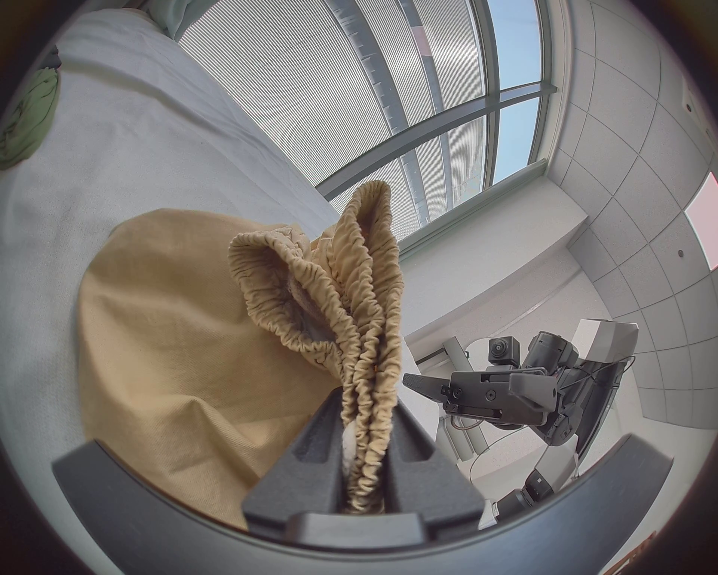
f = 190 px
viewer distance to the spot at pixel 410,232 ... 1959 millimetres.
the spot at pixel 298,130 distance from viewpoint ... 897 millimetres.
the spot at pixel 408,377 distance from viewpoint ... 176 millimetres.
nearer item, the spot at pixel 235,165 vs the spot at pixel 467,200 ... The spot at pixel 235,165.
